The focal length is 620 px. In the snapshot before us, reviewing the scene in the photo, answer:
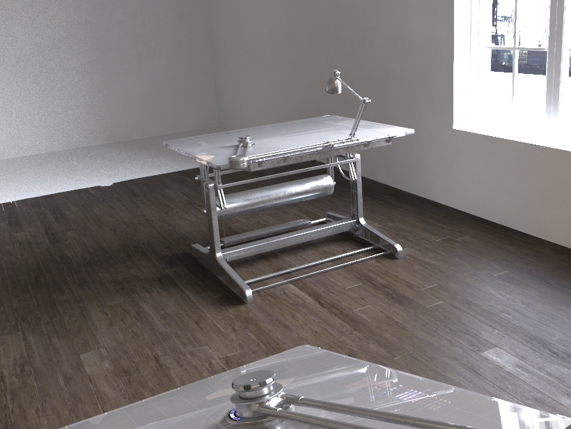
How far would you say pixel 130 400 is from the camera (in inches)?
102

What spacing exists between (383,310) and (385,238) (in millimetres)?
790

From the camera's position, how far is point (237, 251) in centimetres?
375

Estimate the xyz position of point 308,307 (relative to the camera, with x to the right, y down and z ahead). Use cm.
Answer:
(12, 49, 328)

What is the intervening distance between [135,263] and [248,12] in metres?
4.01

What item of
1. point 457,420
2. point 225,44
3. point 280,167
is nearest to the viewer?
point 457,420

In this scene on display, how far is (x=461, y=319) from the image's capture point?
10.1ft

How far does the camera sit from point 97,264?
402cm

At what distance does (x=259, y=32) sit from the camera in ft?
22.4

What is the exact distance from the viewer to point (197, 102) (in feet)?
27.1

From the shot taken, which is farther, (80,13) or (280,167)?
(80,13)

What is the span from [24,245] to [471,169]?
325cm

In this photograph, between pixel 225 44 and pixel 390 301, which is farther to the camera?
pixel 225 44

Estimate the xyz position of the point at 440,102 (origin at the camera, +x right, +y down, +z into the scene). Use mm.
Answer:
(1145, -824, 4536)

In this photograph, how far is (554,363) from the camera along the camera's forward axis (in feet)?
8.80

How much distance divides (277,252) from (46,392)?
1.73 m

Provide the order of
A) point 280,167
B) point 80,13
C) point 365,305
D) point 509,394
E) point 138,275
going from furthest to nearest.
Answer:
point 80,13
point 280,167
point 138,275
point 365,305
point 509,394

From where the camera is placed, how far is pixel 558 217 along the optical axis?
3.85m

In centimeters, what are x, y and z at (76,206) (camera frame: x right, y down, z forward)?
(-179, -7, 526)

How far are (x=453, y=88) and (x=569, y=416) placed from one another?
2613 mm

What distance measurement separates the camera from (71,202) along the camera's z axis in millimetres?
5387

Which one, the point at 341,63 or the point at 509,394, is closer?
the point at 509,394

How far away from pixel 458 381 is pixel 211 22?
256 inches
